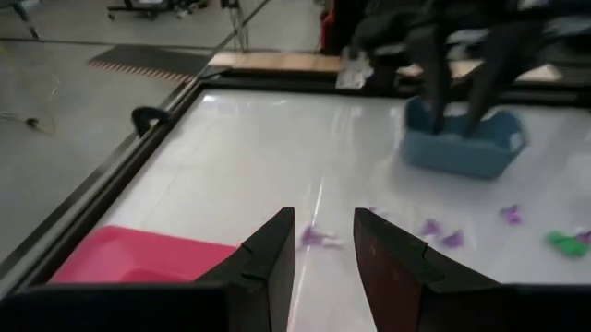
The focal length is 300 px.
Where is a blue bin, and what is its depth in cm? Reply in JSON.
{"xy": [475, 157], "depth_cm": 38.3}
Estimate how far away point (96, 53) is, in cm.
303.8
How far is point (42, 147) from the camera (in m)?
1.96
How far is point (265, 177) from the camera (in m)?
0.43
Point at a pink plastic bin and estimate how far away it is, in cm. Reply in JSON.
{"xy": [122, 254], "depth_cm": 31.7}
